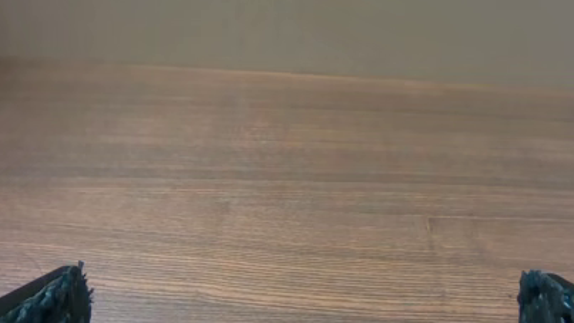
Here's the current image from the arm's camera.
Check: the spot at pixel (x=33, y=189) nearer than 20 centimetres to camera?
No
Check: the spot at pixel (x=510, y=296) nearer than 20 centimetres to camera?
No
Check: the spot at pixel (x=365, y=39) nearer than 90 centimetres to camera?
Yes
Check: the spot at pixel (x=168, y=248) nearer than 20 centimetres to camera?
No
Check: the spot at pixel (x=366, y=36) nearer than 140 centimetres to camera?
Yes
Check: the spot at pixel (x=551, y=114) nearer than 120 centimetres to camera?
Yes
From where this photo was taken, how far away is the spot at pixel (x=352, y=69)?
Approximately 61.6 centimetres
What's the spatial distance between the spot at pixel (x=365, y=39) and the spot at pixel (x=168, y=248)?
Approximately 37.9 centimetres
